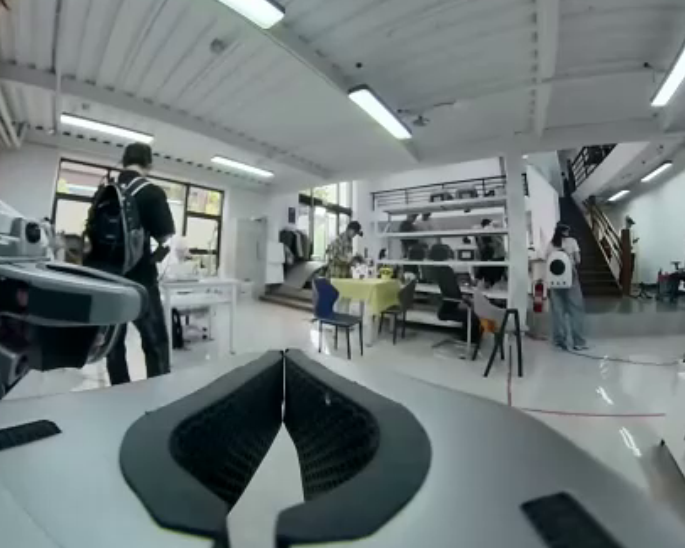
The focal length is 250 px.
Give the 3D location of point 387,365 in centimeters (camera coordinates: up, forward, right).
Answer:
(-89.5, 256.0, 45.3)

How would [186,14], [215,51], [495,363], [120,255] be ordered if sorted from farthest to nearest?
[495,363]
[215,51]
[186,14]
[120,255]

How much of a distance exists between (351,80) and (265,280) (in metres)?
4.341

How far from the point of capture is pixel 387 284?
3.251 m

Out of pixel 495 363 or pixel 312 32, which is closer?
pixel 312 32

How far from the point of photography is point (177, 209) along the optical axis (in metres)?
4.103

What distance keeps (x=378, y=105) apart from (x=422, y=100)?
0.829 meters

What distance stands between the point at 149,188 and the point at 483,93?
3.253 metres

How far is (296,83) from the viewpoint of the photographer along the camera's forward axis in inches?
84.79

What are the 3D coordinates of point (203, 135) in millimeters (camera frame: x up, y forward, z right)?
(1807, 2689, -1776)

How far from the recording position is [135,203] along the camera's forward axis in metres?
0.856

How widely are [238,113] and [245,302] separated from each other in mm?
3665

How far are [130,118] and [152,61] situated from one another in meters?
1.388

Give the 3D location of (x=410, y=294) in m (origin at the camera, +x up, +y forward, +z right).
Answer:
(-0.255, 3.237, 0.842)

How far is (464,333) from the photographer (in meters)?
3.393

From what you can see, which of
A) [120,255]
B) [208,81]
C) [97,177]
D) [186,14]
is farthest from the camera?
[97,177]

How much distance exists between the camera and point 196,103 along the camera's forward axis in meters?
2.261

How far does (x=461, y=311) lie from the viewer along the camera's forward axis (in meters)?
2.980

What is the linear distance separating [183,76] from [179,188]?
2.813 m

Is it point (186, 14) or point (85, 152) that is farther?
point (85, 152)

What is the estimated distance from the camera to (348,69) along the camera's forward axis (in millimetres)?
2005

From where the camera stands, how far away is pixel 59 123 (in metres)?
1.908

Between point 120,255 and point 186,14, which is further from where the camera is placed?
point 186,14
